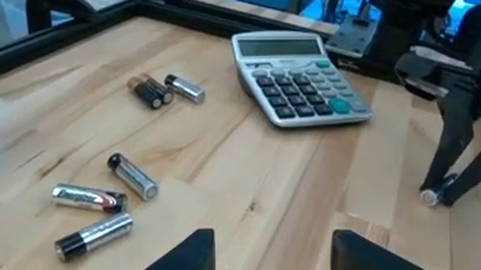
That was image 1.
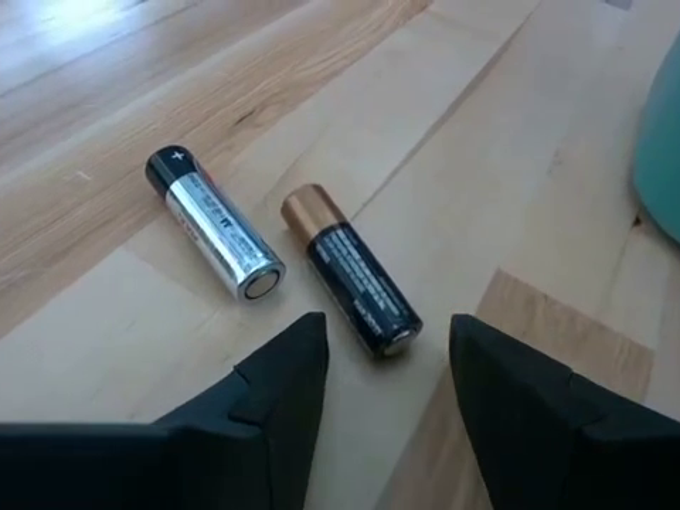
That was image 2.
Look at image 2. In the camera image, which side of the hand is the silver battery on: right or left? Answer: left
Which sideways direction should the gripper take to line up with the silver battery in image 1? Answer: left
